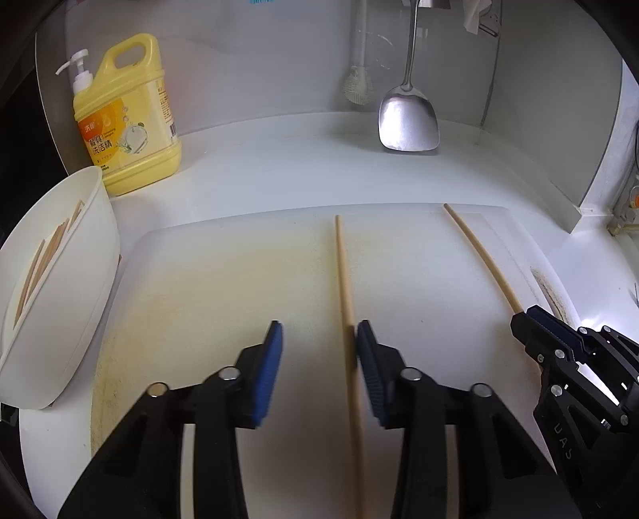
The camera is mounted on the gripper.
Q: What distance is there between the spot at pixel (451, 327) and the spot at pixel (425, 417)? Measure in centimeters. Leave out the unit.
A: 9.2
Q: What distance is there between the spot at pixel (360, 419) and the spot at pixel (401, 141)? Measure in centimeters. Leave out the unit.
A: 32.4
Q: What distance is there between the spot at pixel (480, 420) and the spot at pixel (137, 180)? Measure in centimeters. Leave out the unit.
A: 40.3
